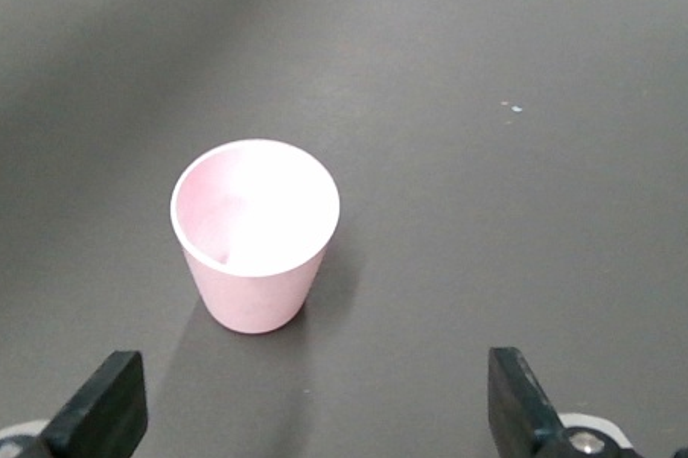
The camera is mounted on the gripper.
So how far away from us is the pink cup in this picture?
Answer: approx. 12.3 in
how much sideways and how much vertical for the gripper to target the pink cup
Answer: left 1.7 in and up 1.1 in
